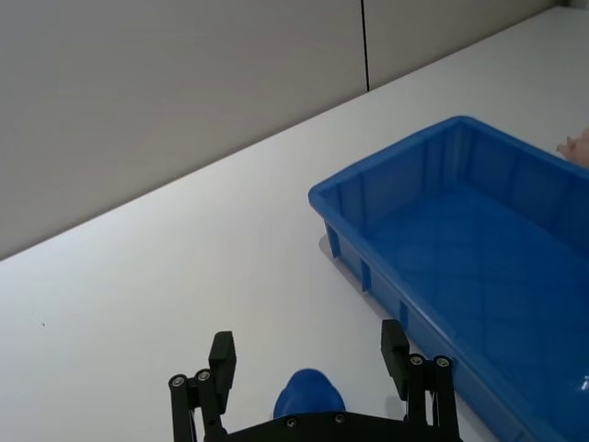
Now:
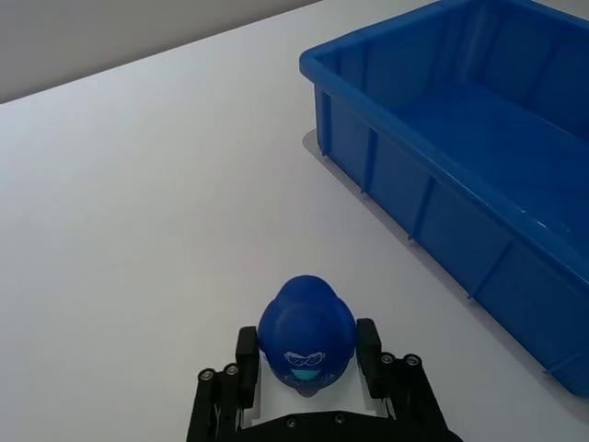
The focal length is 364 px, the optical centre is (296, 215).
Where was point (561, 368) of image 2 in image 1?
out of view
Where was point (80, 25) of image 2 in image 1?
[150, 155]
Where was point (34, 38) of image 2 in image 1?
[118, 169]
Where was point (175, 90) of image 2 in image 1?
[220, 201]
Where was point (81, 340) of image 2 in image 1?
[155, 415]
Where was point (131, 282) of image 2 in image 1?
[189, 368]
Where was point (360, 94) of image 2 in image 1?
[350, 228]
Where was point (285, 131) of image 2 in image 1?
[305, 235]
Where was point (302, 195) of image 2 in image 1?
[317, 293]
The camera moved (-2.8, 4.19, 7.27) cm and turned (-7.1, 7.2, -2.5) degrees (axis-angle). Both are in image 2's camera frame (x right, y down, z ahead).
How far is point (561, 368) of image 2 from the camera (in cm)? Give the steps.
In image 1: out of view, so can't triangulate
Depth by eye: about 16.0 cm
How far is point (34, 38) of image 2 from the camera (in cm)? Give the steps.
In image 1: (118, 169)
Lens distortion: small
With the camera's turn undone = (118, 169) rotated by (7.1, -7.2, 2.5) degrees = (55, 107)
Shift in y = 107 - 38 = 69 px
Pixels from centre = 107 - 215 = -108 px
Depth = (focal length * move down - pixels from centre * move ahead) / shift = (364 * 4.19 - (-108) * 7.27) / 69 = (1525.16 - (-785.16)) / 69 = 2310.32 / 69 = 33.5 cm
